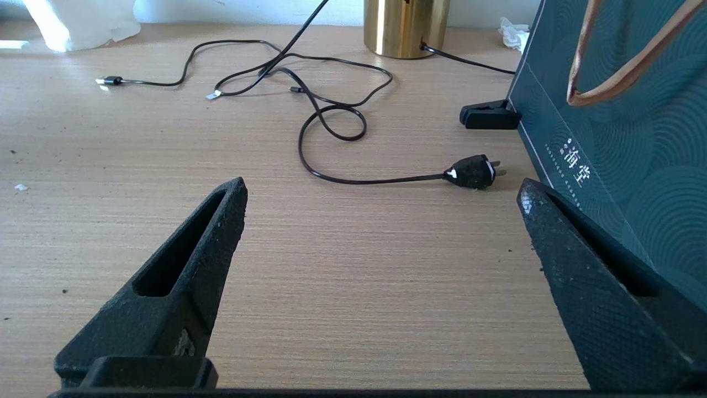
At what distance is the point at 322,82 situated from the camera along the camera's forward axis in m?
0.46

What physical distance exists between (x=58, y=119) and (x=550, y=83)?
0.53 meters

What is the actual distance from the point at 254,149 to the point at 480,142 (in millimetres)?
233

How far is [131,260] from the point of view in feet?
0.90

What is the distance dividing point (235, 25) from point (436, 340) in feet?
1.89

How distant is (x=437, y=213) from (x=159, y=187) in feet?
0.82

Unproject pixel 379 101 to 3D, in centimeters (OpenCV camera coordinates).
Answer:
(3.1, -11.6, 42.5)

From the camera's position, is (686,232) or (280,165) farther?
(280,165)

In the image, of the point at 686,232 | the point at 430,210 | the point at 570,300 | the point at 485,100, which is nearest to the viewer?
the point at 570,300

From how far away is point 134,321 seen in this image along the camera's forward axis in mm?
64

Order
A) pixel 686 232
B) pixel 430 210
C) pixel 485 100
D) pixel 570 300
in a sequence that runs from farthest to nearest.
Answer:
pixel 485 100
pixel 430 210
pixel 686 232
pixel 570 300

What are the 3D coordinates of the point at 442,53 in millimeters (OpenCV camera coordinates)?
(125, -203, 496)

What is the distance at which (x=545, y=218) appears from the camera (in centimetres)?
10.0

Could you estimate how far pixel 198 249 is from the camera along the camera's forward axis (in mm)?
82

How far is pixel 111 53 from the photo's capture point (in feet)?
1.70

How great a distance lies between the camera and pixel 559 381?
0.21 m

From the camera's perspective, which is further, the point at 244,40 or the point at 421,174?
the point at 244,40

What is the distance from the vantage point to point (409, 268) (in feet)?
0.88

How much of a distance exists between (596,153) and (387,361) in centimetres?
21.1

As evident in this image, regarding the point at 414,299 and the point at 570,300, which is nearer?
the point at 570,300

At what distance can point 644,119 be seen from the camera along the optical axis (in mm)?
217

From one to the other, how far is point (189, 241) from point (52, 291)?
25.3cm

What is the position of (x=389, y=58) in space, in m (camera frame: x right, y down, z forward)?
(0.051, -0.201, 0.508)
